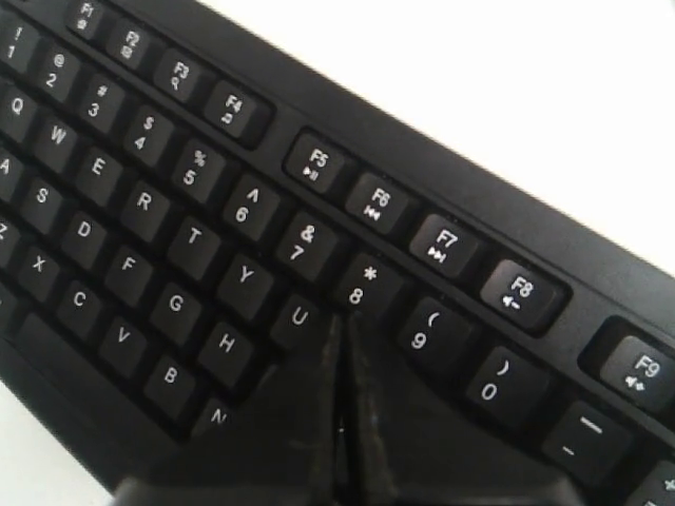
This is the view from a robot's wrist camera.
* **range the point at (155, 45) to the point at (42, 297) (m):** 0.086
* **depth to the point at (42, 297) (m):** 0.165
* **the point at (384, 454) camera distance (m):** 0.061
